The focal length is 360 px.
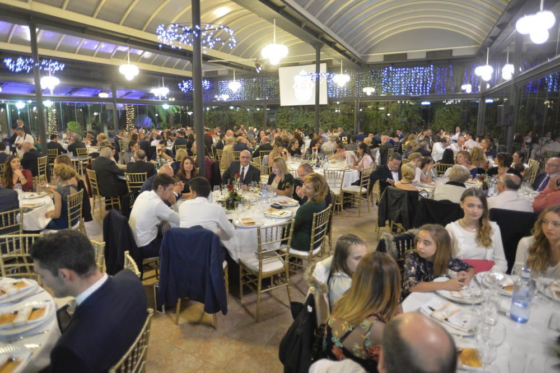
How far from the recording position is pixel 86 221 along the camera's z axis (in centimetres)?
508

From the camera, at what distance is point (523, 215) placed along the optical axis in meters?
3.74

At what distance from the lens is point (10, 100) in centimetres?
1344

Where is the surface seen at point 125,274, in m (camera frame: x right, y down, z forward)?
(-0.87, 0.49, 2.02)

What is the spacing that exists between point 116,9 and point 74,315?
10.5 m

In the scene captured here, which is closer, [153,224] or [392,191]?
[153,224]

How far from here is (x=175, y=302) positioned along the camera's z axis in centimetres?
331

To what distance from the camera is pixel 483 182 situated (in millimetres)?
5633

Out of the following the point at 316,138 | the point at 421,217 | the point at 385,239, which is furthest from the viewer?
the point at 316,138

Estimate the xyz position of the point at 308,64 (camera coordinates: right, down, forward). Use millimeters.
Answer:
(1373, -5825, 17094)

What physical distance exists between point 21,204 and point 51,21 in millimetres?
6781

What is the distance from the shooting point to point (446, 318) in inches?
79.6

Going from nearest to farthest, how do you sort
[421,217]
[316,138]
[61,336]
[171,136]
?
[61,336] < [421,217] < [316,138] < [171,136]

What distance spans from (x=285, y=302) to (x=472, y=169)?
4.62 m

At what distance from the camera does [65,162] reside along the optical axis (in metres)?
5.59

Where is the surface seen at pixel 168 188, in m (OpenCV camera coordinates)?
(-1.20, 0.02, 3.89)

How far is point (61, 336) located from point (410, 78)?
16710 mm

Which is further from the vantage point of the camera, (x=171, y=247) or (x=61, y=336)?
(x=171, y=247)

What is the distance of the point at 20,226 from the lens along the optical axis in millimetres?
4023

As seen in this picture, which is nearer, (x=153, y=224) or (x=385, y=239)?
(x=385, y=239)

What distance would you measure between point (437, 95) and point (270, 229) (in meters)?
14.0

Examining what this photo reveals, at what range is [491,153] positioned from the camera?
964cm

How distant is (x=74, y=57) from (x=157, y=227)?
13.2 m
